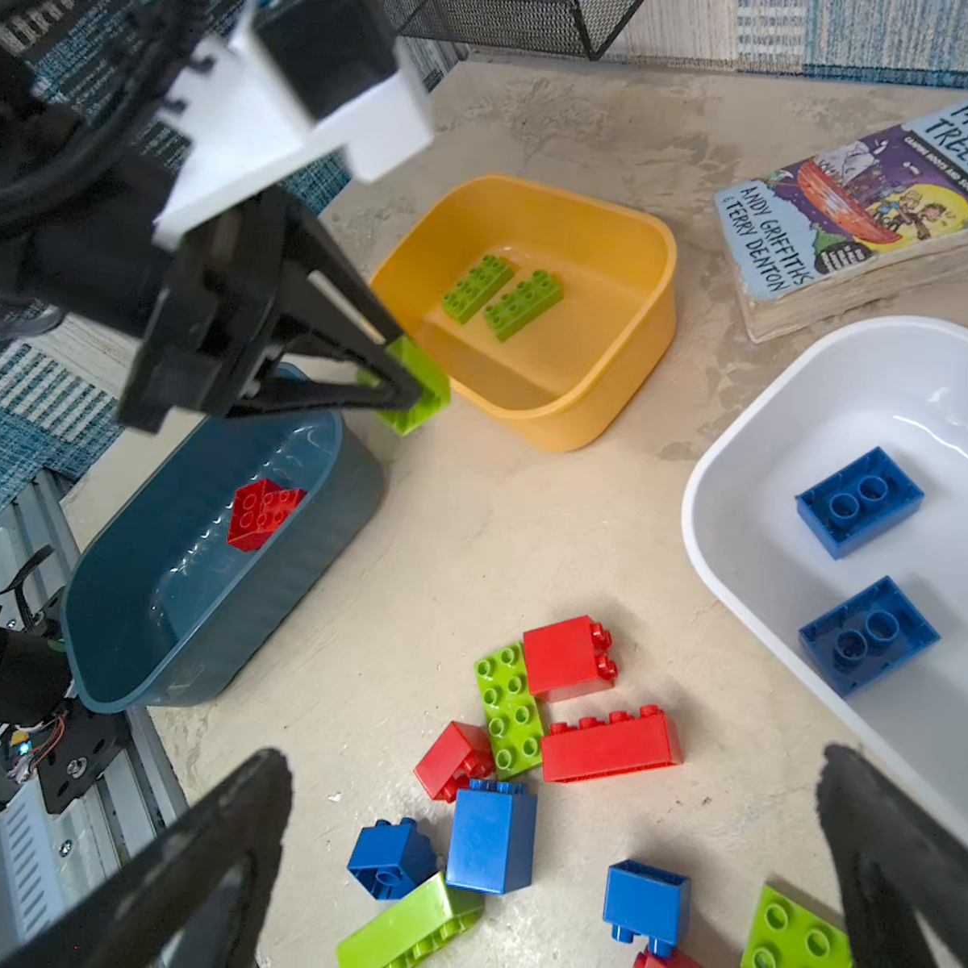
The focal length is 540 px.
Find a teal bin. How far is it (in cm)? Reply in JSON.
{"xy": [173, 602], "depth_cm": 46.5}
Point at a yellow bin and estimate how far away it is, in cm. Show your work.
Position in the image: (603, 256)
Edges: (459, 392), (605, 203)
Apparent size = √((605 - 459)² + (392 - 203)²) = 239 px
True size ≈ 17.8 cm
Distance from the camera = focal length · true size / apparent size = 540 · 17.8 / 239 = 40.2 cm
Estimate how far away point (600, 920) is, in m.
0.26
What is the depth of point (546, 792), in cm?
29.8
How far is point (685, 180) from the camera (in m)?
0.47
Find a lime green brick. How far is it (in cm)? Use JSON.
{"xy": [502, 670], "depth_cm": 32.3}
